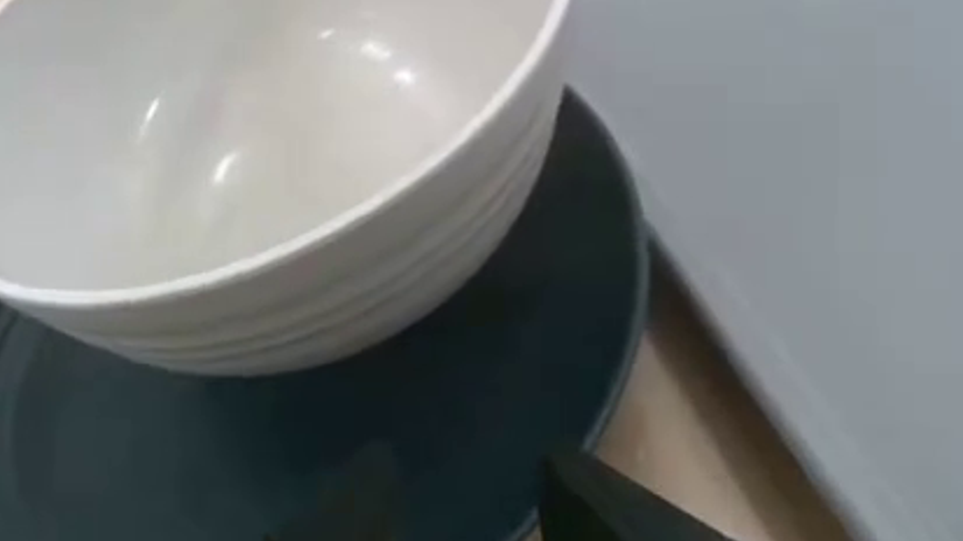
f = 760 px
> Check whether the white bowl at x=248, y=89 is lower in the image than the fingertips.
no
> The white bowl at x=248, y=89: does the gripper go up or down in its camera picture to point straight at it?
up
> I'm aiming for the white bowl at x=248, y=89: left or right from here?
left
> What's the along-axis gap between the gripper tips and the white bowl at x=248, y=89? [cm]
13.8 centimetres
